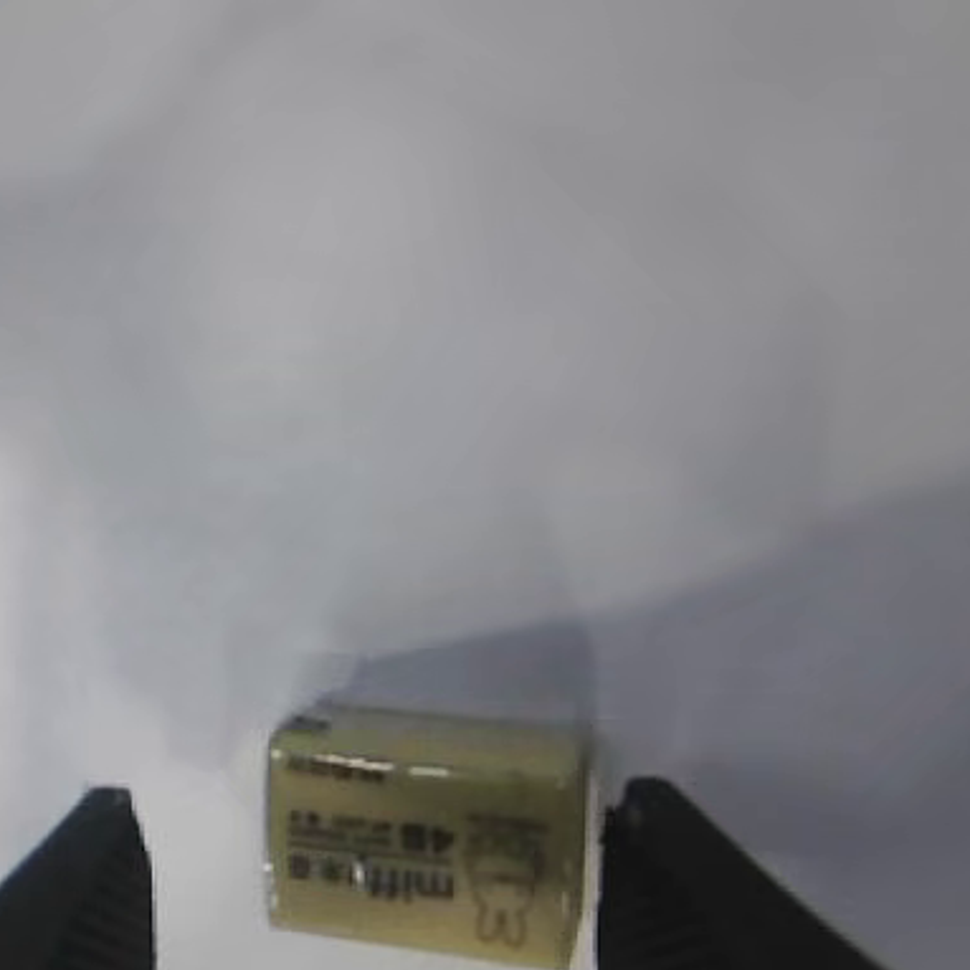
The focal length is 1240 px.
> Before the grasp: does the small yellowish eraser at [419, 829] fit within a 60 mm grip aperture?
yes
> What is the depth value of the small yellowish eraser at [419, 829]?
4.3 in
